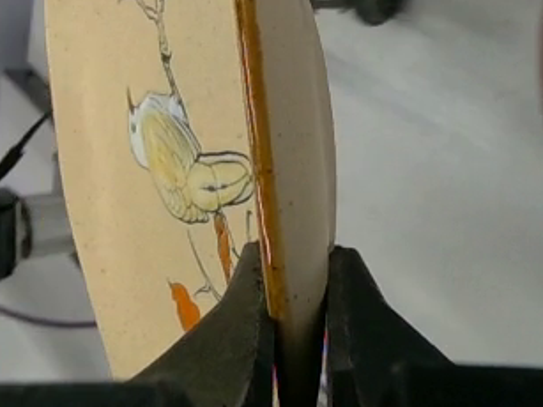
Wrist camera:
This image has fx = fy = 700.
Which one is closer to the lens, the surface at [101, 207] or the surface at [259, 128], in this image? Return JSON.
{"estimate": "surface at [259, 128]"}
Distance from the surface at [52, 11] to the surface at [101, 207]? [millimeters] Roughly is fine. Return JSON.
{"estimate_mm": 76}
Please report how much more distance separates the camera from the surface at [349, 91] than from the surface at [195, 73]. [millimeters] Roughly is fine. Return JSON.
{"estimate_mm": 276}
